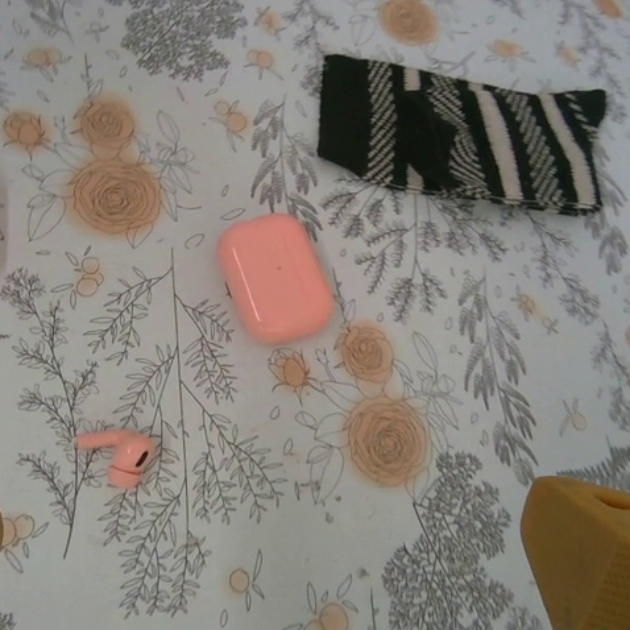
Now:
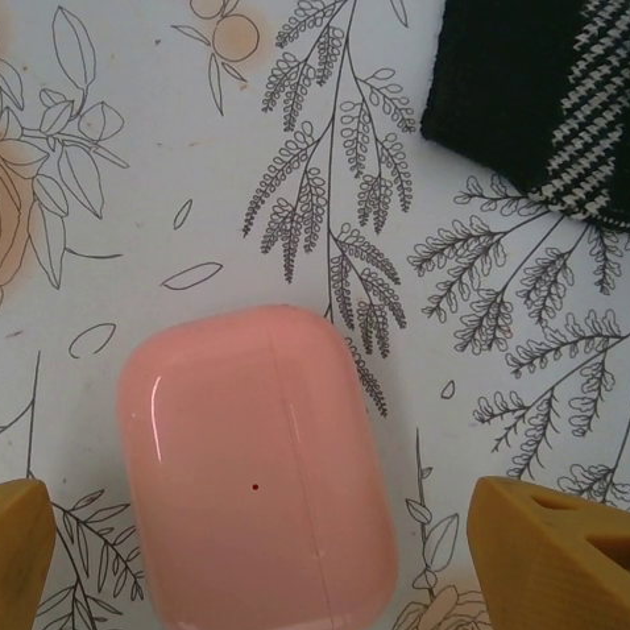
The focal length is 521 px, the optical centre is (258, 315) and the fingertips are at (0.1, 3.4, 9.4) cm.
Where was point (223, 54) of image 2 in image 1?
[232, 128]
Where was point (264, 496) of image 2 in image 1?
[282, 272]
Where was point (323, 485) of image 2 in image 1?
[303, 268]
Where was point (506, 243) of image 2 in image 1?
[357, 197]
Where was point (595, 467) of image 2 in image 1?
[404, 278]
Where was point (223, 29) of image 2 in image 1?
[231, 118]
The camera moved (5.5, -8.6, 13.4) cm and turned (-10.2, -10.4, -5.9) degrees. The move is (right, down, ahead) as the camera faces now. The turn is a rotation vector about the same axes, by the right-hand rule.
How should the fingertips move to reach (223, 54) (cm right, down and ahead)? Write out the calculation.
Same point in image 1: (232, 128)
Lens distortion: small
Without the rotation = (232, 128) rotated by (10.2, 10.4, 5.9) degrees = (355, 15)
Disparity in x = 355 − 223 = 132 px
Pixels from centre = 355 − 258 = 97 px
Depth = (focal length × move right − pixels from centre × move ahead) / disparity = (521 × 5.5 − 97 × 13.4) / 132 = (2865.5 − 1299.8) / 132 = 1565.7 / 132 = 11.9 cm
Right of the camera = (x − centre x) × depth / focal length = (223 − 258) × 11.9 / 521 = -0.8 cm
Down from the camera = (y − centre y) × depth / focal length = (54 − 315) × 11.9 / 521 = -6.0 cm
Offset = (right, down, depth) − fingertips = (-0.8, -6.0, 11.9) − (0.1, 3.4, 9.4) = (-0.9, -9.4, 2.5) cm
Would the fingertips close on that exact spot? no
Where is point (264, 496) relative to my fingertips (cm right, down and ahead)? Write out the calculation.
Same point in image 1: (282, 272)
Lens distortion: small
Without the rotation = (282, 272) rotated by (10.2, 10.4, 5.9) degrees = (391, 182)
Disparity in y = 182 − 496 = -314 px
Pixels from centre = 182 − 315 = -133 px
Depth = (focal length × move down − pixels from centre × move ahead) / disparity = (521 × (-8.6) − (-133) × 13.4) / (-314) = (-4480.6 − (-1782.2)) / (-314) = -2698.4 / (-314) = 8.6 cm
Right of the camera = (x − centre x) × depth / focal length = (264 − 258) × 8.6 / 521 = 0.1 cm
Down from the camera = (y − centre y) × depth / focal length = (496 − 315) × 8.6 / 521 = 3.0 cm
Offset = (right, down, depth) − fingertips = (0.1, 3.0, 8.6) − (0.1, 3.4, 9.4) = (0.0, -0.4, -0.8) cm
Would the fingertips close on that exact spot? yes
